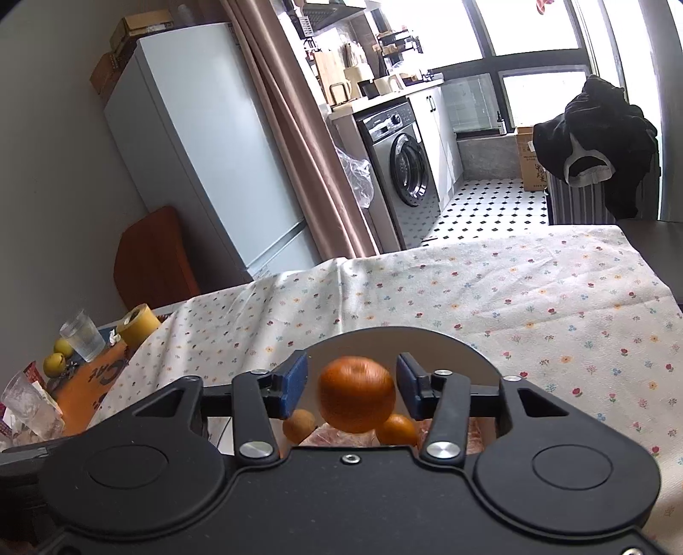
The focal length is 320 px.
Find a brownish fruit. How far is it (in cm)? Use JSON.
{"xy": [357, 392], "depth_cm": 11.6}
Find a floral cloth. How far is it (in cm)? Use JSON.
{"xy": [563, 307], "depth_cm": 24.0}
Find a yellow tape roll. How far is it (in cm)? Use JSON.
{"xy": [138, 324], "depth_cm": 46.0}
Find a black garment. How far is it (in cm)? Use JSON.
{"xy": [593, 120], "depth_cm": 65.0}
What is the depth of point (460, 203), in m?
2.19
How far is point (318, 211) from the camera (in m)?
1.21
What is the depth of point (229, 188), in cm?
94.0
